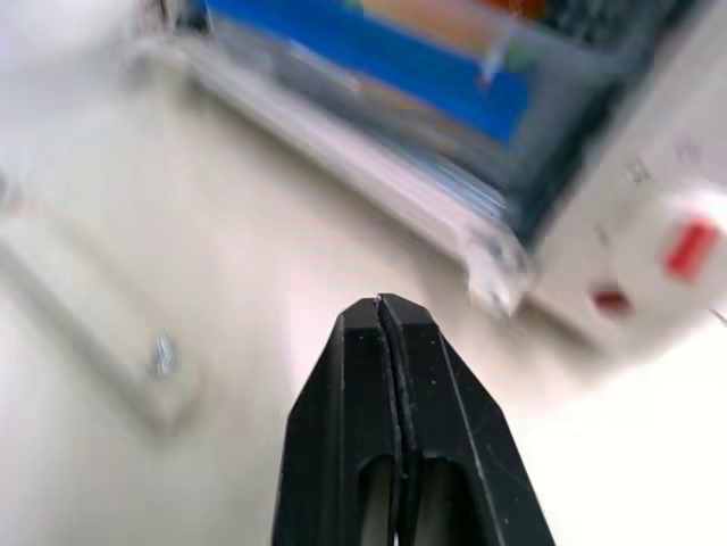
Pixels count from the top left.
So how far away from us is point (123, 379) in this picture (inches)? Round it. 7 inches
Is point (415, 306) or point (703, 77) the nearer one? point (415, 306)
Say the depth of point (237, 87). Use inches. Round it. 9 inches
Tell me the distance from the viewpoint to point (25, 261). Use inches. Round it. 8 inches
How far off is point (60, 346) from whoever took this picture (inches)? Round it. 7 inches
